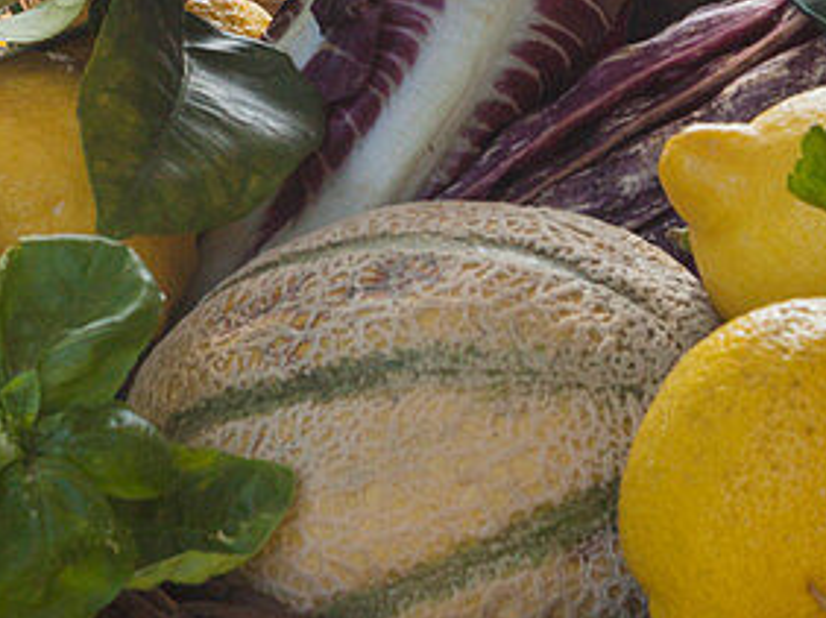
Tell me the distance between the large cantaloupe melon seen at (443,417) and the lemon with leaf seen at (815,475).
~9.3 centimeters.

